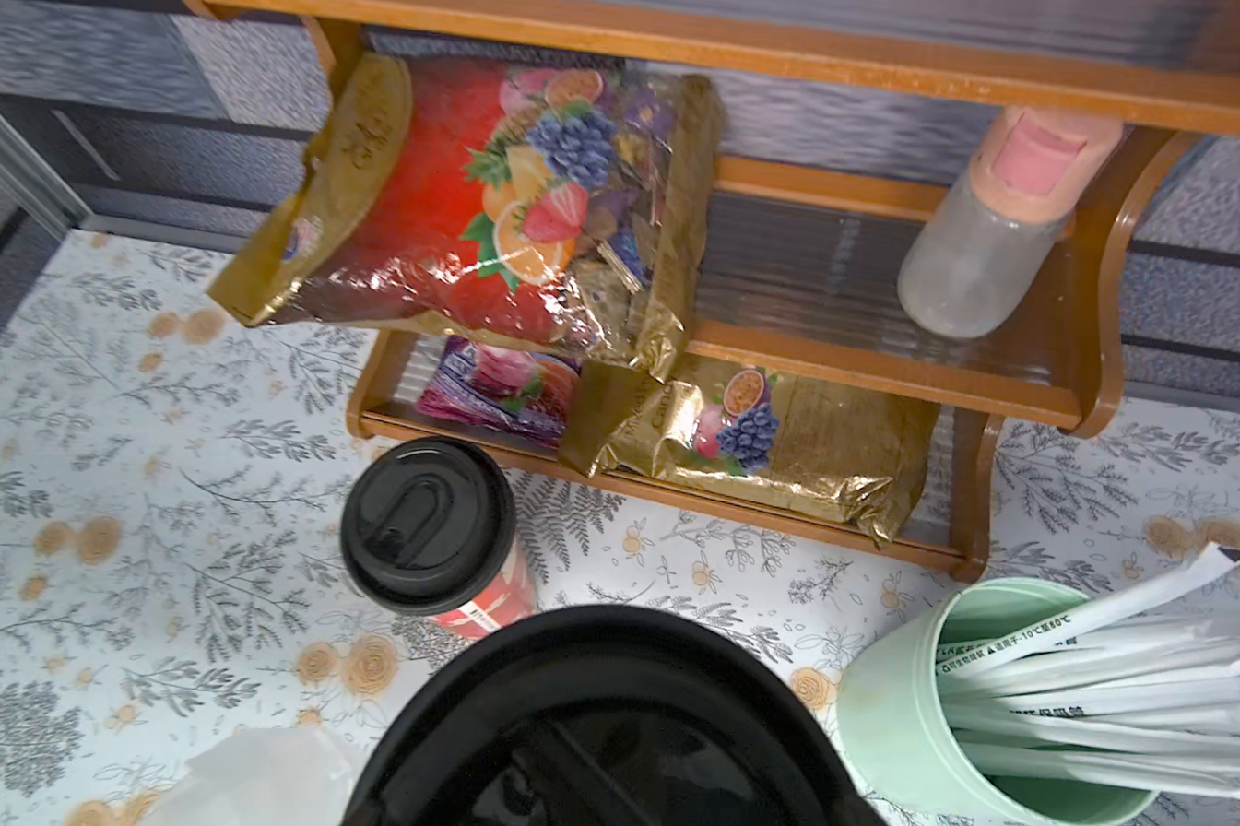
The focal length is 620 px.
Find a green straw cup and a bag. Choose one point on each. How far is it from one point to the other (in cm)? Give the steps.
Green straw cup: at (898, 740), depth: about 33.6 cm
Bag: at (498, 210), depth: about 33.3 cm
Offset in the image plane: about 34.3 cm
Depth offset = 33.6 - 33.3 = 0.3 cm
Straight-line distance = sqrt(offset in the image plane^2 + depth offset^2) = sqrt(34.3^2 + 0.3^2) = 34.3 cm
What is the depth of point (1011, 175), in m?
0.279
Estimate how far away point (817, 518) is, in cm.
44.9
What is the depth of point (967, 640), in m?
0.364
